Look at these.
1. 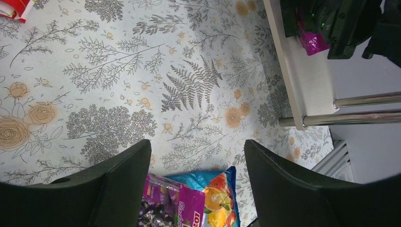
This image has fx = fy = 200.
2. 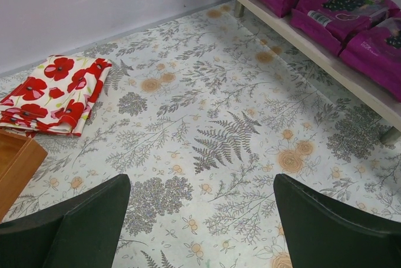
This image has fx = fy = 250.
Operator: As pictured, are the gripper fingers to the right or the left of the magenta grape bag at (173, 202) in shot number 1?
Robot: Right.
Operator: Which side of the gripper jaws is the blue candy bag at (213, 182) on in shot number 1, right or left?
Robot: Right.
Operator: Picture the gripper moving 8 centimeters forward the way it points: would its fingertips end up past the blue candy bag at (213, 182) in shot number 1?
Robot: Yes.
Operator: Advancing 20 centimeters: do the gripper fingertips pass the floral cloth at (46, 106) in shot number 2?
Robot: No.
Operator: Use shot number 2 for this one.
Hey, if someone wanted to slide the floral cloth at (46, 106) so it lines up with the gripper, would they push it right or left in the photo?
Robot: Right.
